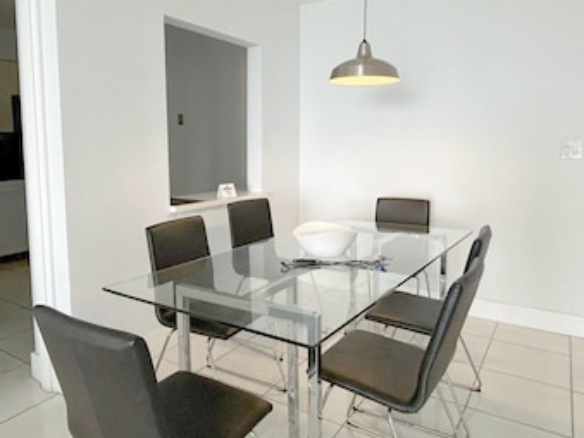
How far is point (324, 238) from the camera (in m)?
2.204
